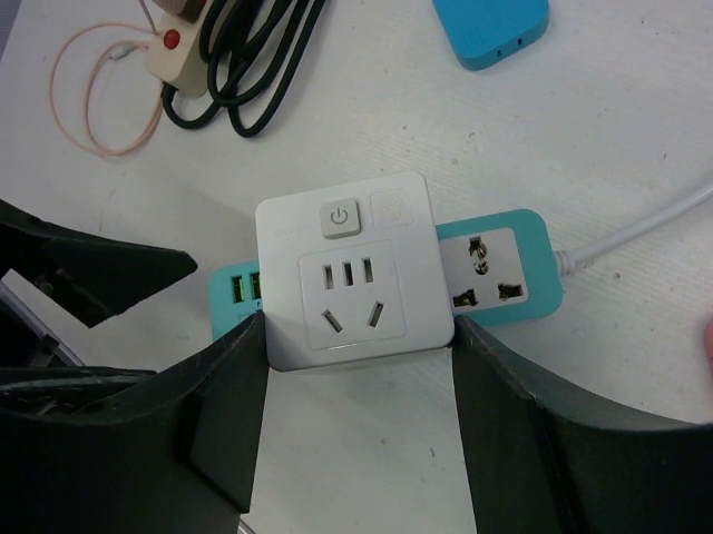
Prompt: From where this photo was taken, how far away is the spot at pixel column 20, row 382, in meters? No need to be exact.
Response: 0.15

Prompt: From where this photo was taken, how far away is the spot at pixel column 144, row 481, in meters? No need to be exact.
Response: 0.06

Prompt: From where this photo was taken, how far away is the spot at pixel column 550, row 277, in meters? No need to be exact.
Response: 0.17

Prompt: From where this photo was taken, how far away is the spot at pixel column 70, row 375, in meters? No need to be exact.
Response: 0.16

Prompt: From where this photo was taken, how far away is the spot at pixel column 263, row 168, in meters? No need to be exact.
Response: 0.33

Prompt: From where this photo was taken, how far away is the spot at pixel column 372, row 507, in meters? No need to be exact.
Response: 0.27

